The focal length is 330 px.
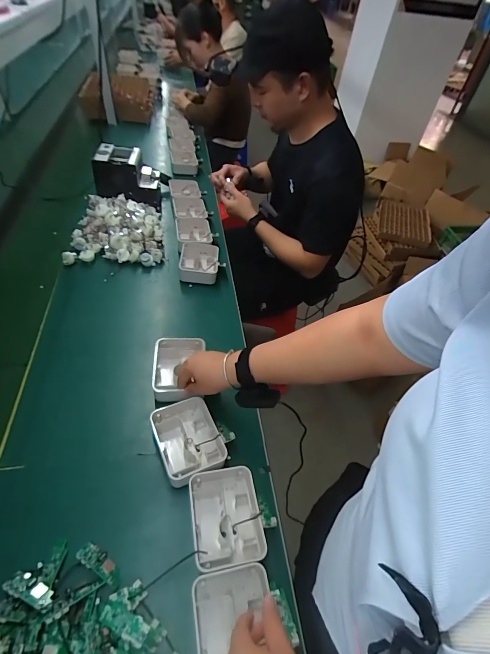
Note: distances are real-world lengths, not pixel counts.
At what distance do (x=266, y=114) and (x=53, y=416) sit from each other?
0.81m

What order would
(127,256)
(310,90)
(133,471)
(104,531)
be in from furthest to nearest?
(127,256)
(310,90)
(133,471)
(104,531)

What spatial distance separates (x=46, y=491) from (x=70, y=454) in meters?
0.06

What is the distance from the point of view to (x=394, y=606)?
0.613ft

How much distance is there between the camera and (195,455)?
56.0 centimetres

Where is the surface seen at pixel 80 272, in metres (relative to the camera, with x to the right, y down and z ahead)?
(-0.409, -0.135, 0.819)

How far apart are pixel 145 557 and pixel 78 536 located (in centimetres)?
9.9

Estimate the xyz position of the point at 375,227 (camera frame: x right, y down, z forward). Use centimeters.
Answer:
(77.7, -58.7, 195.8)

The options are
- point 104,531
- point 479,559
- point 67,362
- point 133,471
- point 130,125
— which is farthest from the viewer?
point 130,125

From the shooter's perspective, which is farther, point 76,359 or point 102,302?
point 102,302

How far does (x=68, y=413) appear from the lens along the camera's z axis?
23.44 inches

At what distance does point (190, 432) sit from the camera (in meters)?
0.61

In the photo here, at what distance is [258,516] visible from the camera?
48.4 cm

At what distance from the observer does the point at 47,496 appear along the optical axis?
0.49 meters

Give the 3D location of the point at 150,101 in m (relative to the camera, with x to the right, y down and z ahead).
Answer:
(-0.458, -1.093, 1.598)

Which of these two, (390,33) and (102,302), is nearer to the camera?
(102,302)

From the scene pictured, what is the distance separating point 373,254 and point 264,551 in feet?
5.76

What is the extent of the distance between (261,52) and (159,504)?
0.87 m

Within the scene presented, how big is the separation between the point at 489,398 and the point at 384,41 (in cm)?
271.8

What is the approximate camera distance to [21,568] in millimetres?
431

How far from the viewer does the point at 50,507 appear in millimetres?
484

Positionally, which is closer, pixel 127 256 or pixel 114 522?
pixel 114 522

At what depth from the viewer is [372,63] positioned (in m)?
2.17
